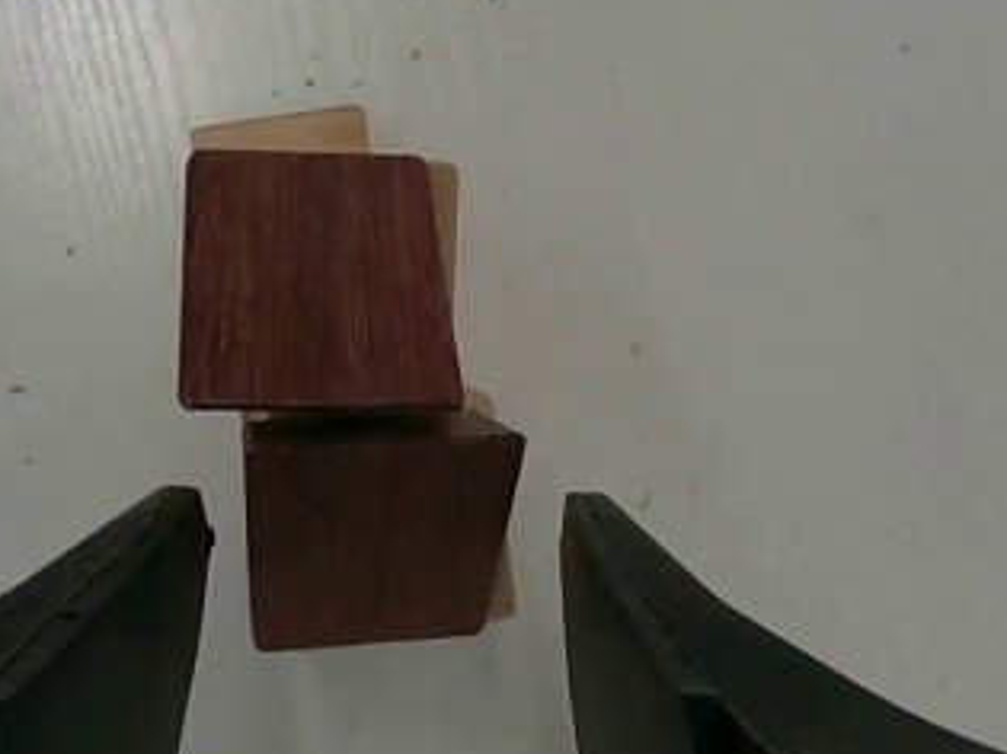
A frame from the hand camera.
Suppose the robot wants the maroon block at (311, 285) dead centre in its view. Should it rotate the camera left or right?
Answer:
left
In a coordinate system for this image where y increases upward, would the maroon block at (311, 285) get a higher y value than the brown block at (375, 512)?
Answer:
yes
